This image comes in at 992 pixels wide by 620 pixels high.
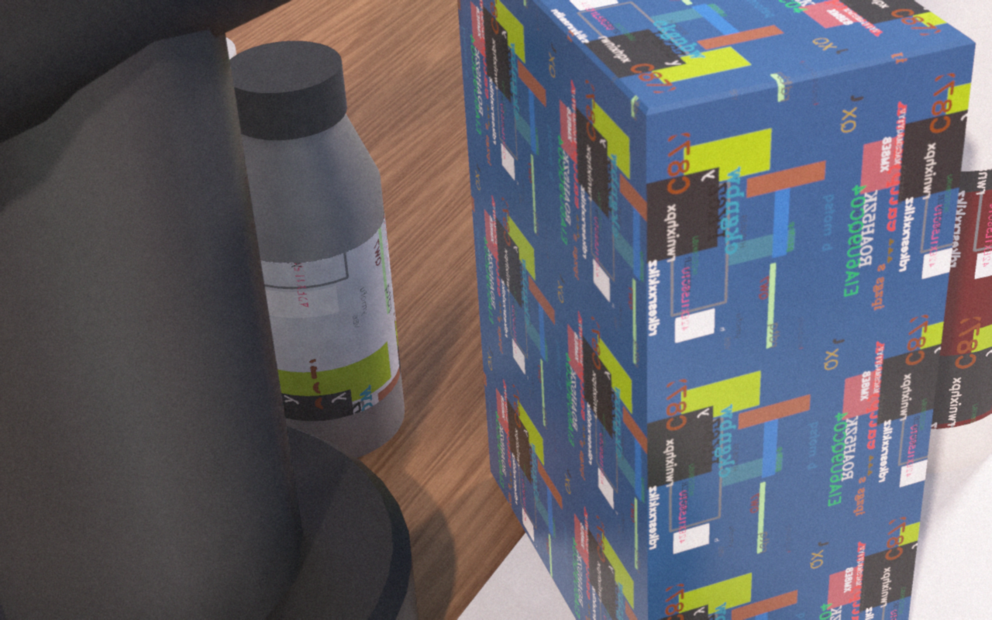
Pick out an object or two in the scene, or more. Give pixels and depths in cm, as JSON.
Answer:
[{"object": "bottle", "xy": [320, 246], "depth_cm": 42.3}]

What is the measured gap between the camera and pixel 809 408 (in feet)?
1.095

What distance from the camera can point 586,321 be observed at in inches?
13.46

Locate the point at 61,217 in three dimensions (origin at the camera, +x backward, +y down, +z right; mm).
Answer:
(-290, -16, -76)

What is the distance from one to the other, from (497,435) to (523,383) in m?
0.041

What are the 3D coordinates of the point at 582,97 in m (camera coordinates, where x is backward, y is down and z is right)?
(-0.312, -0.040, 0.016)

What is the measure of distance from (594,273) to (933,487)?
0.509 feet

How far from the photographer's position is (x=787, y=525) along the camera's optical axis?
35.0cm

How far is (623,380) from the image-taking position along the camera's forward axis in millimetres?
328

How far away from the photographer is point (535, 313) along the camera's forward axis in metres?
0.376

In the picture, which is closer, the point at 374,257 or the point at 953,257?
the point at 953,257

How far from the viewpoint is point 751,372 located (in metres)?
0.323

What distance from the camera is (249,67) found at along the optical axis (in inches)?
16.47

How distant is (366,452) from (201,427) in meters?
0.140

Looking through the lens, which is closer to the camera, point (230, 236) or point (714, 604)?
point (230, 236)

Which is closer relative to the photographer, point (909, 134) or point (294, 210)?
point (909, 134)

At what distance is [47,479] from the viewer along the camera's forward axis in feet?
1.058

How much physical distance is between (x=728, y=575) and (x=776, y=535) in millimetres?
13
